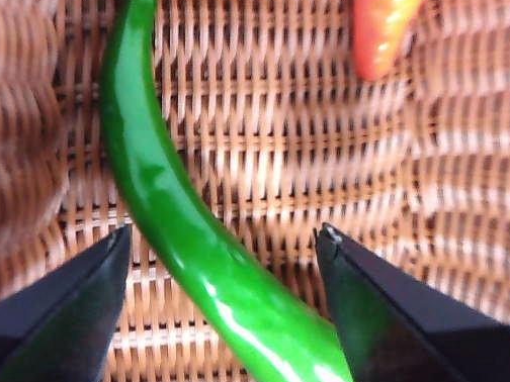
sideways alignment to the pepper at x=173, y=216:
left: 16 mm
planar TCP move to the basket at x=502, y=166:
right: 95 mm, up: 9 mm
forward reach from fingertips to the basket at x=502, y=166:
42 mm
the pepper at x=173, y=216 range from camera:
137 mm
the pepper at x=173, y=216 up/down from approach axis (gripper frame):
up: 4 mm
